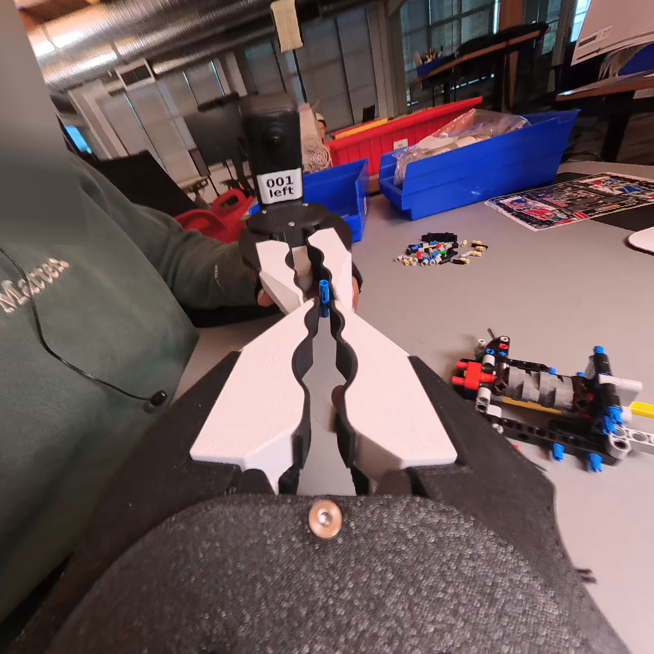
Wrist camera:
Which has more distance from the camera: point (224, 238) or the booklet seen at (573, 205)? Point (224, 238).
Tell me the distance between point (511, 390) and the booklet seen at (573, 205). 40.2 cm.
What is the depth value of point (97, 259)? 26.6 cm.
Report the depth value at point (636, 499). 13.8 cm.
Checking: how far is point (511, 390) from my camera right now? 17.8 cm.
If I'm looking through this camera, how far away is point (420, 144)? 59.2 cm.
